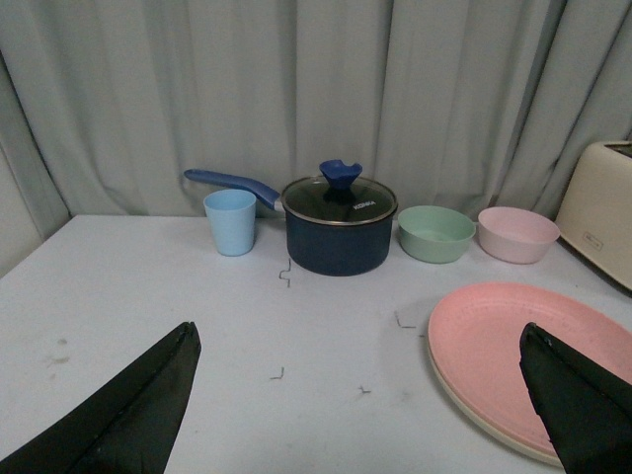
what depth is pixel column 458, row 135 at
Roughly 61.1 centimetres.
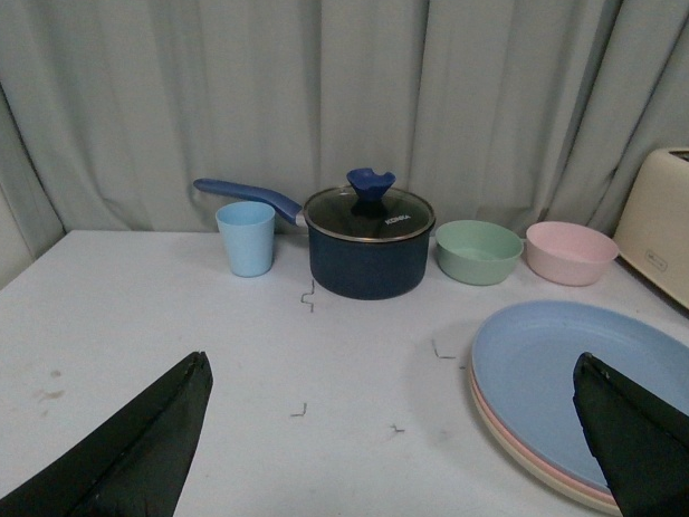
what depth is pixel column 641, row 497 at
Roughly 8.0 centimetres.
